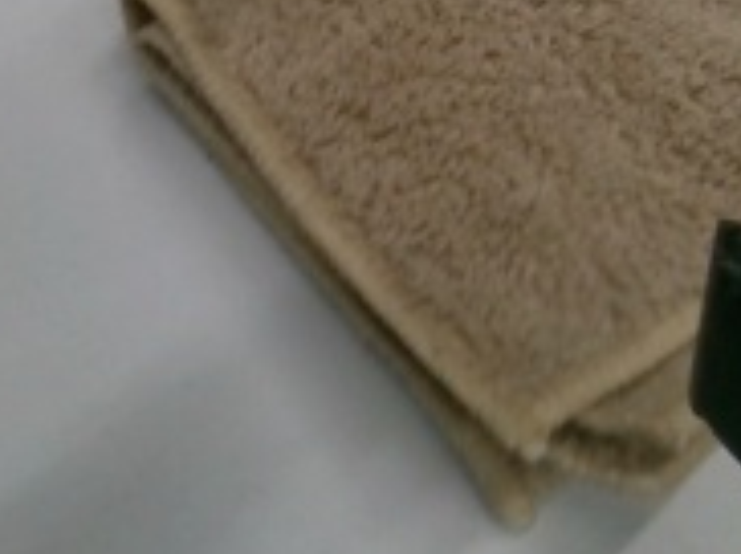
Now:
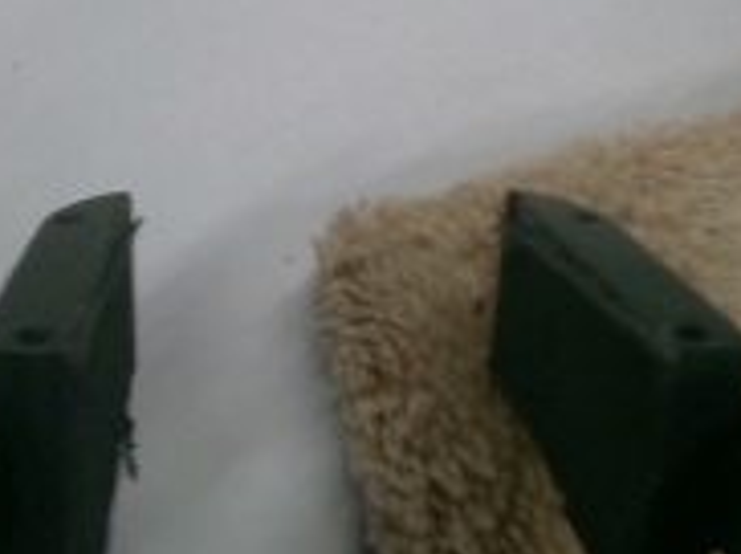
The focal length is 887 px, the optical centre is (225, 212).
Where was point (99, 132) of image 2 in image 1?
out of view
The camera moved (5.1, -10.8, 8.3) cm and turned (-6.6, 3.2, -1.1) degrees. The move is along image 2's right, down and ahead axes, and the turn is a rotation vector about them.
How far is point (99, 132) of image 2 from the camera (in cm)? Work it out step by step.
Match in image 1: out of view, so can't triangulate
Depth by eye ≈ 13.7 cm
